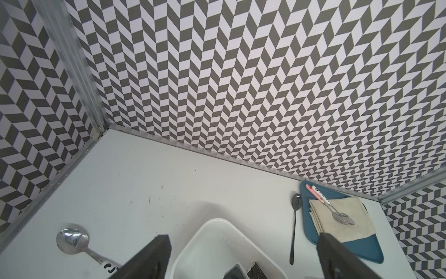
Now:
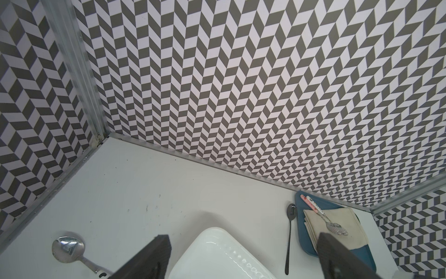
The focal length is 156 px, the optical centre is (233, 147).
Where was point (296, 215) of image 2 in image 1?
[301, 205]
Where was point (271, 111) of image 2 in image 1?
[275, 97]
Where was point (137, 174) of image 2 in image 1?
[139, 166]
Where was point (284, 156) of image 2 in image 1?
[288, 145]
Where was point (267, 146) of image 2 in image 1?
[271, 135]
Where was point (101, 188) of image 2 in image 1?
[103, 180]
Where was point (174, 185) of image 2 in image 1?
[176, 177]
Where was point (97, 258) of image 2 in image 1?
[101, 249]
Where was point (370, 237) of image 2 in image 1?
[378, 227]
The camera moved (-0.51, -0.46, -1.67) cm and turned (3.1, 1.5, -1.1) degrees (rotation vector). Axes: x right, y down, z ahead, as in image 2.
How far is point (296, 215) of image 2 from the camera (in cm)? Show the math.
In image 1: (301, 205)
Lens distortion: small
Without the rotation = (301, 205) rotated by (-3.1, -1.5, 1.1) degrees = (296, 215)
Disparity in x = 296 - 296 = 0 px, too small to triangulate
Depth by eye: about 56.1 cm
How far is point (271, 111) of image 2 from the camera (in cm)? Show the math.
In image 1: (275, 97)
Lens distortion: small
Without the rotation = (275, 97) rotated by (-3.1, -1.5, 1.1) degrees = (271, 107)
Disparity in y = 107 - 111 = -4 px, too small to triangulate
Depth by eye: about 44.1 cm
